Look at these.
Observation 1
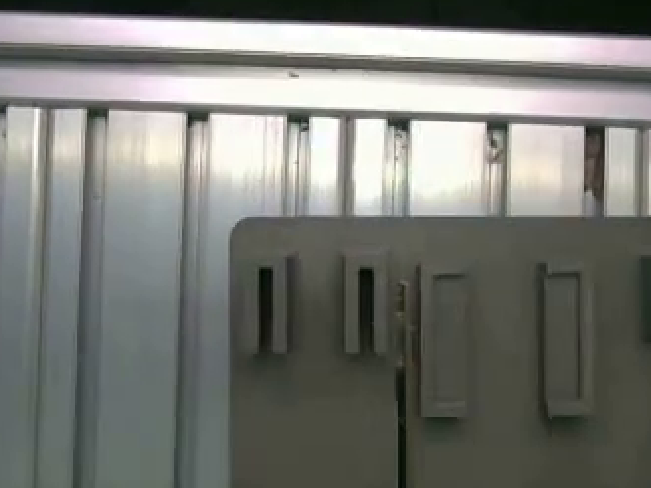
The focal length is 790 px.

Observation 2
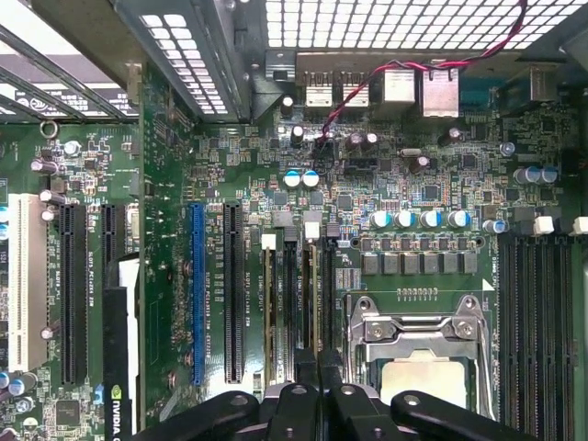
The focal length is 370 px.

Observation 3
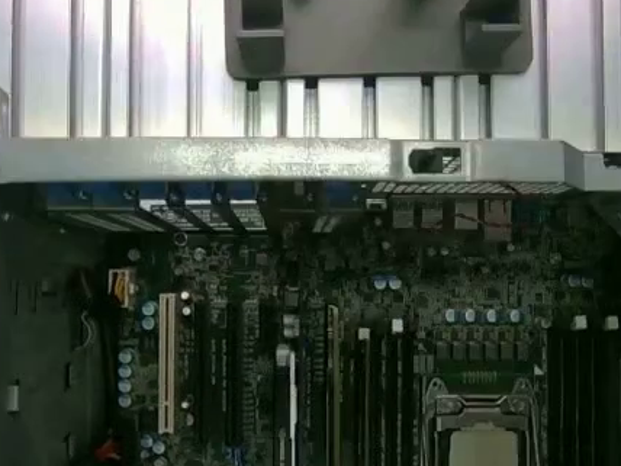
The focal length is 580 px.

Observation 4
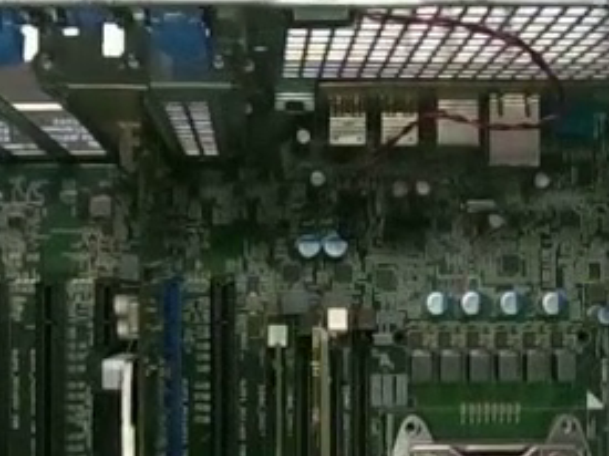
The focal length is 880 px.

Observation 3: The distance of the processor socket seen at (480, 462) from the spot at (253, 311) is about 172 millimeters.
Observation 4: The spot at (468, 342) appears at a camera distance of 316 millimeters.
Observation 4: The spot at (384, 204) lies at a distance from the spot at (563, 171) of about 67 millimeters.
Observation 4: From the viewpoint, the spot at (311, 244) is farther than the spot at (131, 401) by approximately 66 millimeters.
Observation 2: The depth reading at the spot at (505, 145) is 192 millimeters.
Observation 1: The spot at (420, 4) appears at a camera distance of 1144 millimeters.
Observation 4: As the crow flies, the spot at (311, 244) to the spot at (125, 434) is 101 millimeters.
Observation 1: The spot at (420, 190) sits 311 millimeters from the camera.
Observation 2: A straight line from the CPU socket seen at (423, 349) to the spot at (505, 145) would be 116 millimeters long.
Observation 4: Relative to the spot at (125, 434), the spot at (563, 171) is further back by 86 millimeters.
